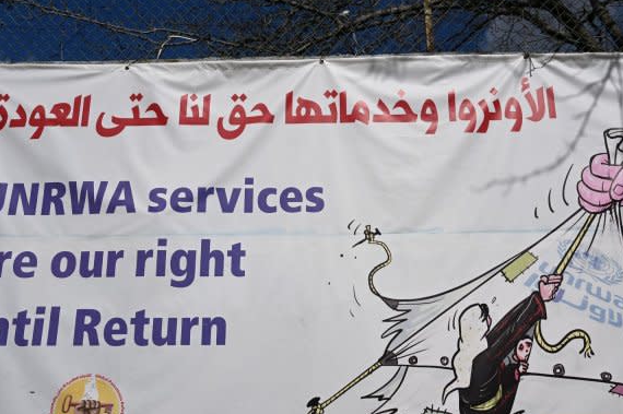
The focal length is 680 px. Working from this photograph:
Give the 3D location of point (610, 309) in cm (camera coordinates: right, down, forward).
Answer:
(130, 45, 291)

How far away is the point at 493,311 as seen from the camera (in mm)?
2931

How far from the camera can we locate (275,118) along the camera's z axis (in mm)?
3243

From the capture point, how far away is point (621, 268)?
296cm

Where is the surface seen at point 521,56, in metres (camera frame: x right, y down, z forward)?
(1.03, -0.74, 3.27)

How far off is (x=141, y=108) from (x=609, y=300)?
7.66 feet

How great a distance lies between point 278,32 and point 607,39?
222 cm

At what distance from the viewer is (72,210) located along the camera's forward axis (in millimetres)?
3172

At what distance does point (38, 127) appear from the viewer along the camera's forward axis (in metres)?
3.31

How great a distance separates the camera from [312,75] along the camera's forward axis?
331 centimetres

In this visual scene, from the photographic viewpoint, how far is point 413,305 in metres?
2.95

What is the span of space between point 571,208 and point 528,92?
600 millimetres

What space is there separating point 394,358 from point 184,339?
0.91 metres

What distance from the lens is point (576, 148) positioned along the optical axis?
10.3 ft

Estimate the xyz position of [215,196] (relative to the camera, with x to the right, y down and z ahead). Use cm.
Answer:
(-44, -5, 314)

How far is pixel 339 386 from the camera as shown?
9.48 feet

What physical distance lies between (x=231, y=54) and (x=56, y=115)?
1513 mm

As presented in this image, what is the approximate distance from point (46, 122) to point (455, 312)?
2.14 metres
